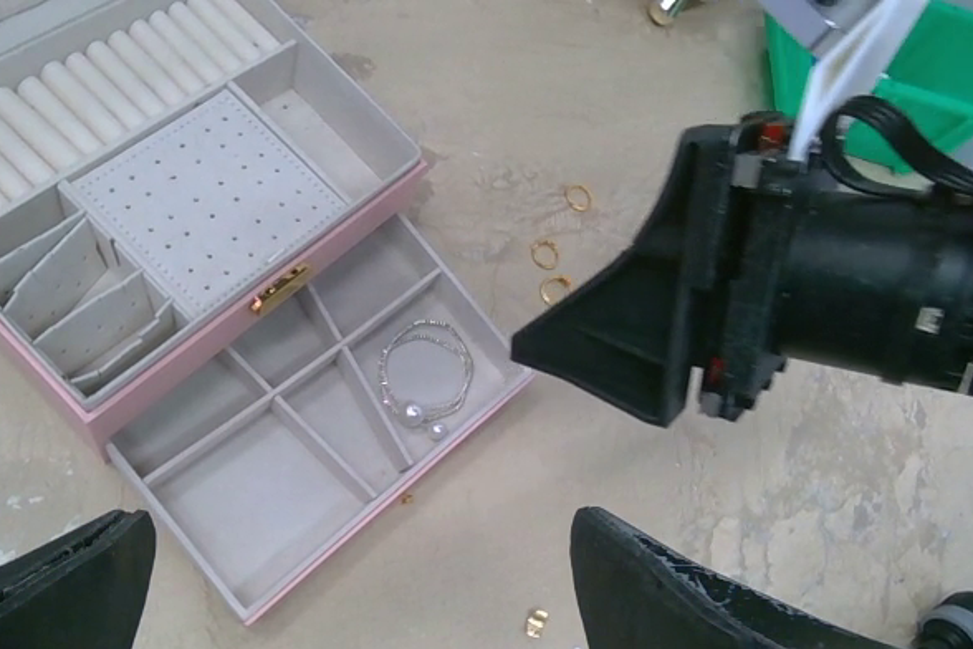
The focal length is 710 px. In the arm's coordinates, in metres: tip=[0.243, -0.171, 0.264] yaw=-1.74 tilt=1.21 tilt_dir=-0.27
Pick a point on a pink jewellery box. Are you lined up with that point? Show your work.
Pink jewellery box: pixel (129, 158)
Going straight down, the gripper lands at: (260, 611)
Gap right in the picture ≈ -0.084 m
Gap up in the picture ≈ 0.212 m
Picture right, in the arm's axes = (cos(yaw), sin(yaw)) = (cos(-1.74), sin(-1.74)) = (-0.168, -0.986)
Picture up, in the arm's axes = (-sin(yaw), cos(yaw)) = (0.986, -0.168)
Move = gap right × picture right + gap up × picture up = -0.084 × (-0.168, -0.986) + 0.212 × (0.986, -0.168) = (0.223, 0.047) m
Target = tip + move = (0.243, -0.171) + (0.223, 0.047) = (0.466, -0.124) m
Distance to move = √(0.223² + 0.047²) = 0.228 m
Lined up (within 0.02 m)? 0.228 ≥ 0.02, so no
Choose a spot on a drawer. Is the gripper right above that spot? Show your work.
Drawer: pixel (270, 456)
Going straight down, the gripper lands at: (260, 611)
Gap right in the picture ≈ 0.002 m
Gap up in the picture ≈ 0.085 m
Picture right, in the arm's axes = (cos(yaw), sin(yaw)) = (cos(-1.74), sin(-1.74)) = (-0.168, -0.986)
Picture up, in the arm's axes = (-sin(yaw), cos(yaw)) = (0.986, -0.168)
Move = gap right × picture right + gap up × picture up = 0.002 × (-0.168, -0.986) + 0.085 × (0.986, -0.168) = (0.083, -0.016) m
Target = tip + move = (0.243, -0.171) + (0.083, -0.016) = (0.326, -0.187) m
Distance to move = √(0.083² + (-0.016)²) = 0.085 m
Lined up (within 0.02 m)? 0.085 ≥ 0.02, so no
